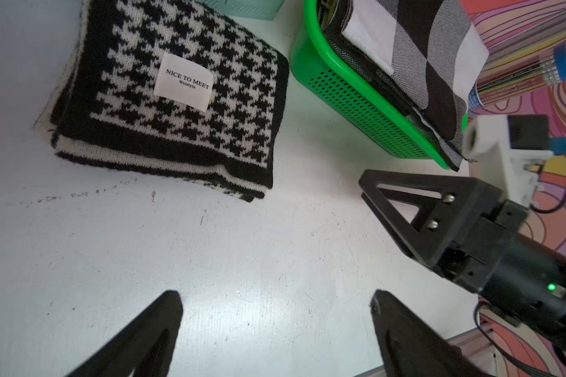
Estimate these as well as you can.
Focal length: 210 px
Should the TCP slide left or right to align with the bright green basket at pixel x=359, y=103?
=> right
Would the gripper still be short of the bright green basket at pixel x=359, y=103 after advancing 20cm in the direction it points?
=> Yep
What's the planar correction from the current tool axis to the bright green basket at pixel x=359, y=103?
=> 12.6cm right and 4.2cm up
